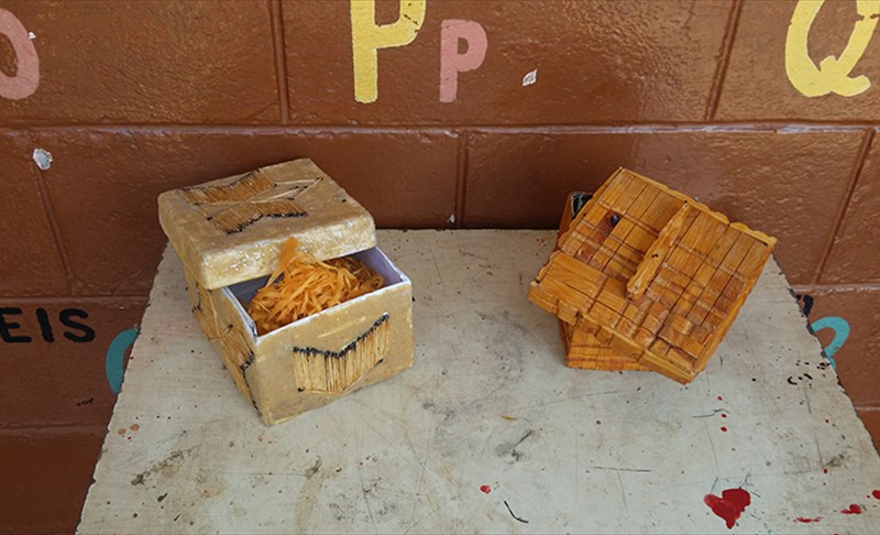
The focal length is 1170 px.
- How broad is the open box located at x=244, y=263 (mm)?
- Approximately 144 mm
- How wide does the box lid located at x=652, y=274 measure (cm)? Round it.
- Approximately 15 cm
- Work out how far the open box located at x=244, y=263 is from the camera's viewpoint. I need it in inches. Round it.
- Approximately 32 in
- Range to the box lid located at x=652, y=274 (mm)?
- Approximately 837 mm
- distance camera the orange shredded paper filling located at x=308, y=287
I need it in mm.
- Approximately 821 mm
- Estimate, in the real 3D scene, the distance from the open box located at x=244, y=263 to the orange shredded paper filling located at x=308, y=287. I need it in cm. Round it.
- Approximately 5 cm
